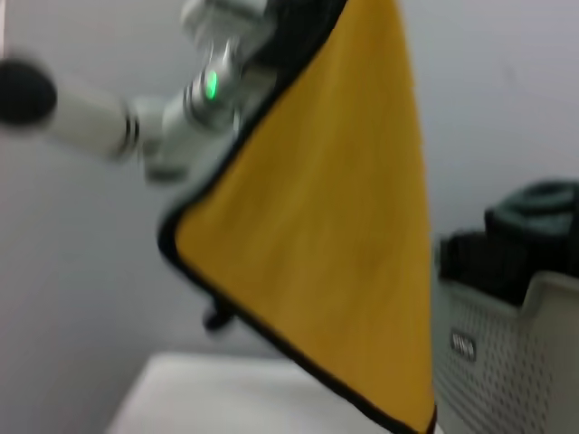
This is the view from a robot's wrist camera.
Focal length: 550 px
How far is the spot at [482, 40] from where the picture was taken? 0.666 m, roughly.
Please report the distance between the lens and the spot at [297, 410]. The depth is 0.569 m.
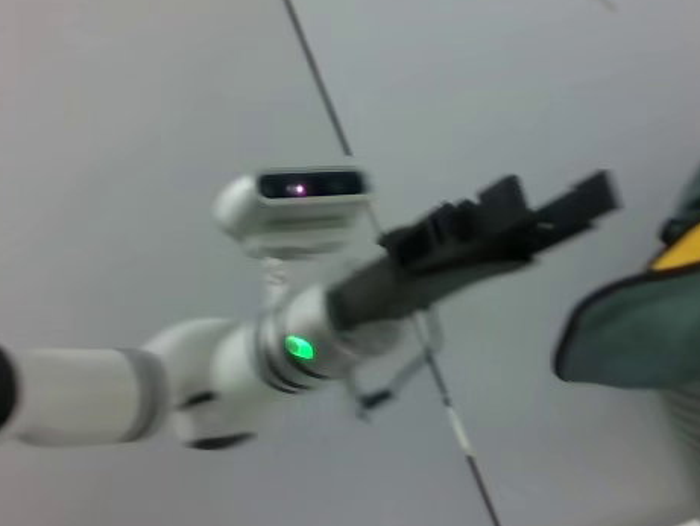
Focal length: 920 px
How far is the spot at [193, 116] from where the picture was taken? 0.710 m, roughly.
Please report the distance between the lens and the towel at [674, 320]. The depth is 0.513 m.
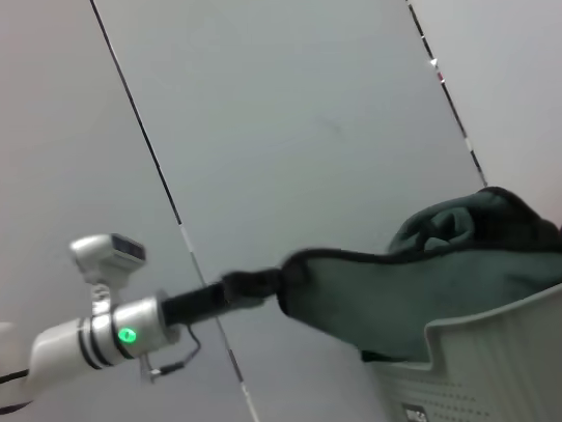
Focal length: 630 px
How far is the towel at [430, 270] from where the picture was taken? 0.539 m, roughly.
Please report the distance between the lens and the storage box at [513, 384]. The depth is 0.433 m.
